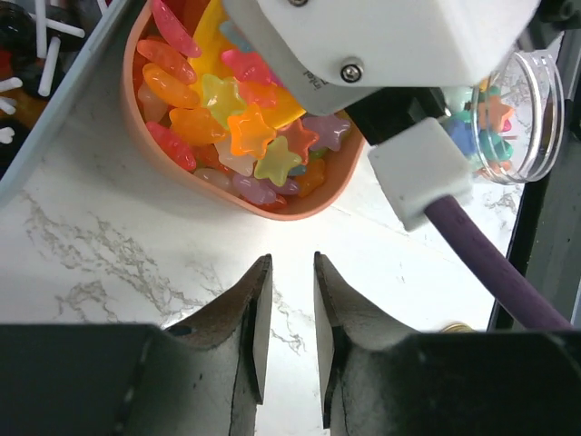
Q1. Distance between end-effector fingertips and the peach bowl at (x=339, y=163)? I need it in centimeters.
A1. 5.3 centimeters

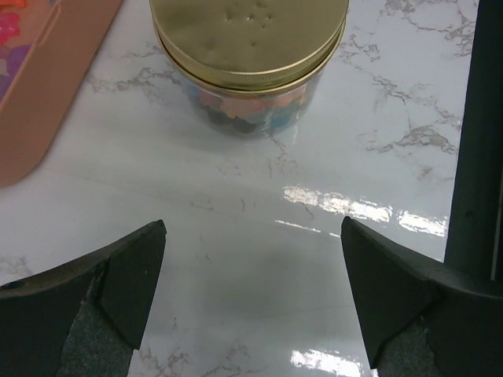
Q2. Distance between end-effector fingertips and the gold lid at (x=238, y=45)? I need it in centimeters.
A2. 8.1 centimeters

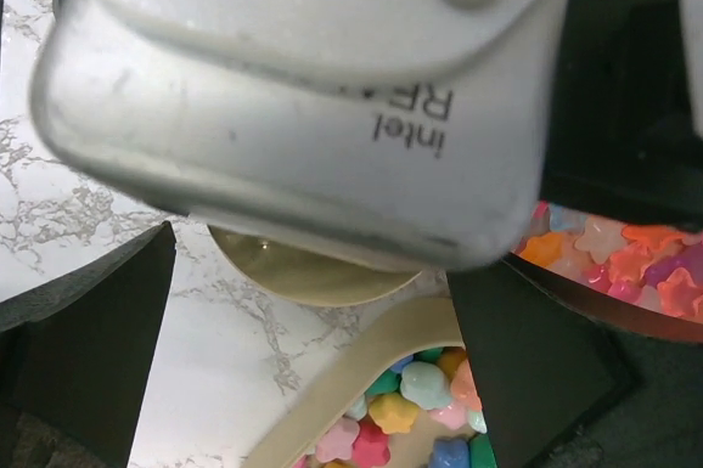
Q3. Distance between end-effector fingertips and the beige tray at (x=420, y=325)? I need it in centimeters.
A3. 8.1 centimeters

